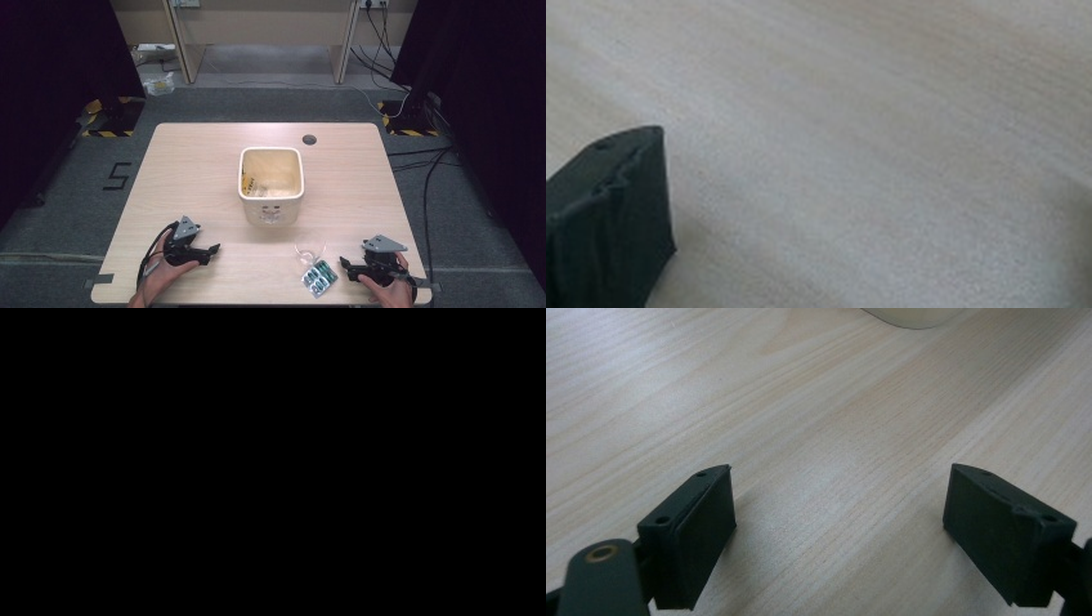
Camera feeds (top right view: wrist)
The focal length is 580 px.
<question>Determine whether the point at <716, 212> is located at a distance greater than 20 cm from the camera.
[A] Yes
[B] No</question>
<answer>[B] No</answer>
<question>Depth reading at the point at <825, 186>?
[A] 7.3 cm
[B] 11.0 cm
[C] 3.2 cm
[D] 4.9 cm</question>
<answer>[B] 11.0 cm</answer>
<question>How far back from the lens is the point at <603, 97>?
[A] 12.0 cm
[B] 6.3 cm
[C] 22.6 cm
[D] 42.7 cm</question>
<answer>[A] 12.0 cm</answer>
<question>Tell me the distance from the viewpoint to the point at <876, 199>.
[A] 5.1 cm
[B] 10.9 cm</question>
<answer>[B] 10.9 cm</answer>
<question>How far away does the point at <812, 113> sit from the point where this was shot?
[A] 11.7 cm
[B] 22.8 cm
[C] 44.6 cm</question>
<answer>[A] 11.7 cm</answer>
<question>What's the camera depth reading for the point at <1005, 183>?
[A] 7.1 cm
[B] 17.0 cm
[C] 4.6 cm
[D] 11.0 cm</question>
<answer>[D] 11.0 cm</answer>
